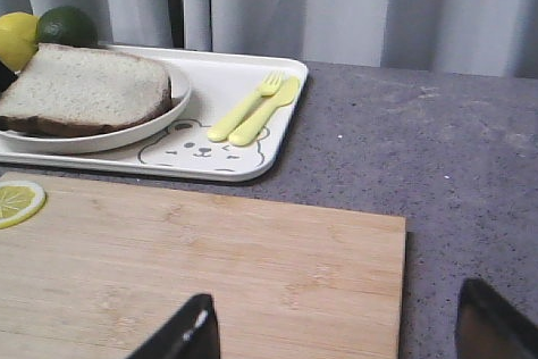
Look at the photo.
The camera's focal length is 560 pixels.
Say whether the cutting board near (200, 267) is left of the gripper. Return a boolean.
true
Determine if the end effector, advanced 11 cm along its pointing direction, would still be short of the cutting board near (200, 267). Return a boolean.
true
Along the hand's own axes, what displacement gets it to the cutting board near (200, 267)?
9.1 cm to the left, 11.6 cm down, 22.7 cm forward
